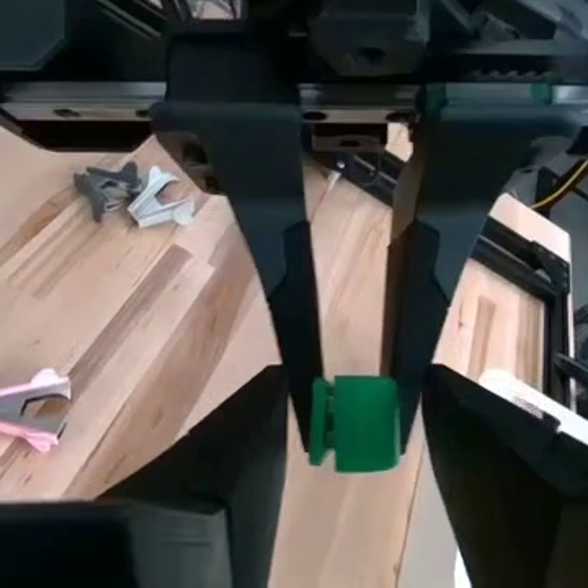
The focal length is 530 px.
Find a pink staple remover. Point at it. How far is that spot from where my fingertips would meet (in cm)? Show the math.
Where the fingertips would meet: at (362, 383), depth: about 10.9 cm
Pink staple remover: at (2, 402), depth: about 32.8 cm
Ahead = object depth - fingertip depth = 32.8 - 10.9 = 21.9 cm
Right of the fingertips: about -20.4 cm
Down from the fingertips: about 5.0 cm
Total distance = sqrt(ahead^2 + right^2 + down^2) = sqrt(21.9^2 + (-20.4)^2 + 5.0^2) = 30.3 cm
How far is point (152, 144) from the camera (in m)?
0.529
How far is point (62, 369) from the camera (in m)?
0.368
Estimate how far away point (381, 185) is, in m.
0.639
